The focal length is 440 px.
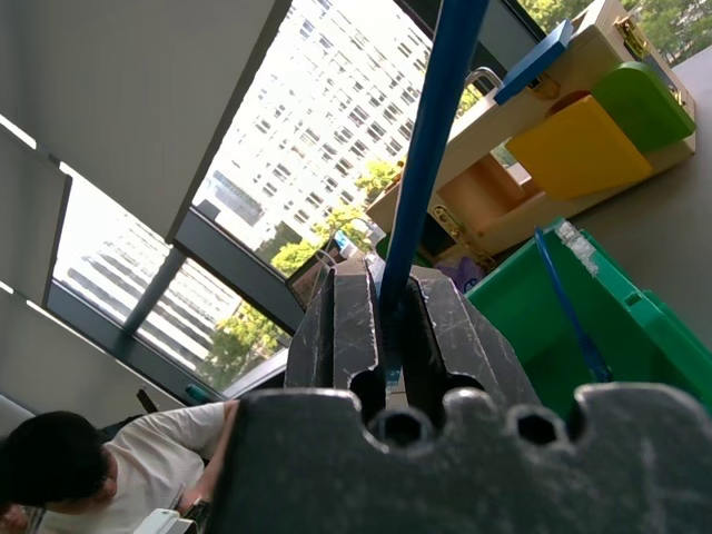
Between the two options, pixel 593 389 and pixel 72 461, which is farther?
pixel 72 461

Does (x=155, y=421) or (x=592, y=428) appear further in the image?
(x=155, y=421)

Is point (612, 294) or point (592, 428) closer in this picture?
point (592, 428)

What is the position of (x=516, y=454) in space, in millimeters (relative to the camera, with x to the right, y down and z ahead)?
(21, 23, 55)

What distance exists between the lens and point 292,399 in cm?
6.2

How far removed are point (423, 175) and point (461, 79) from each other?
0.051ft

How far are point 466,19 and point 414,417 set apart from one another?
57mm

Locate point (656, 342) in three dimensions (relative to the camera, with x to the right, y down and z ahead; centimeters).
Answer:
(11.4, 2.8, 16.0)

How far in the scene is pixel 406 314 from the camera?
0.290 ft

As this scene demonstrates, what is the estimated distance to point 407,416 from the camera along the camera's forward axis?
0.065m

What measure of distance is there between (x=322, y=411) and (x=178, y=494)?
119.4 cm

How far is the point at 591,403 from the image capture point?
0.201 ft

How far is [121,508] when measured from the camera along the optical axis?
3.229 ft

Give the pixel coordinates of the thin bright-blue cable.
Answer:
(433, 134)

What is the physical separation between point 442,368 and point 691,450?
0.032m

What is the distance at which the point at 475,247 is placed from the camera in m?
0.521

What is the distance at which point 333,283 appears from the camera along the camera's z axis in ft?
0.288

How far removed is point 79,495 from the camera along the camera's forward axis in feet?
2.959
